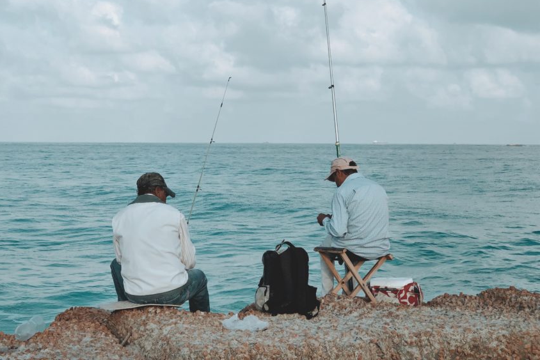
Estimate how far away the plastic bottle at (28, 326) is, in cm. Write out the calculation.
Endpoints: (15, 337), (44, 320)
Physical size: about 27.4 cm
Apparent size = sqrt((44 - 15)^2 + (337 - 320)^2) = 34 px
Focal length: about 600 px
Depth = focal length * physical size / apparent size = 600 * 27.4 / 34 = 483.5 cm
